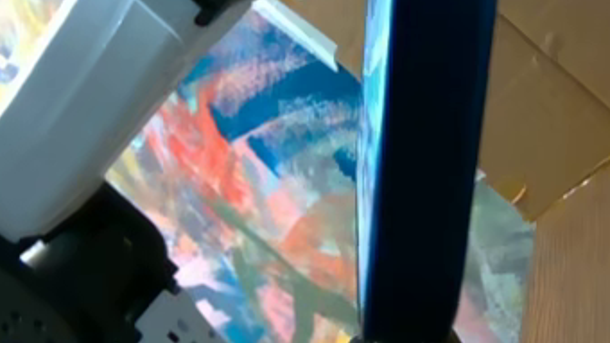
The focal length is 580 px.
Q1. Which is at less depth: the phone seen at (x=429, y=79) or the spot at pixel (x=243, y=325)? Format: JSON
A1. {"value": "phone seen at (x=429, y=79)"}

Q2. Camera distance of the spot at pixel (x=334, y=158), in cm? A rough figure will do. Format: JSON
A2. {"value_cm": 99}

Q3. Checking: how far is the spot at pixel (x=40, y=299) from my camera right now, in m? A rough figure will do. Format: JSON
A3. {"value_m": 0.33}

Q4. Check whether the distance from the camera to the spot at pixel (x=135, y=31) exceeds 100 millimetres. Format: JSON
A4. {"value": true}

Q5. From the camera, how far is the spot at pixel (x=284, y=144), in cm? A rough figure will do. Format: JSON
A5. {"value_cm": 102}

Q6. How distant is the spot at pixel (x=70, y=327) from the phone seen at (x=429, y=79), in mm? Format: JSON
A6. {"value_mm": 329}

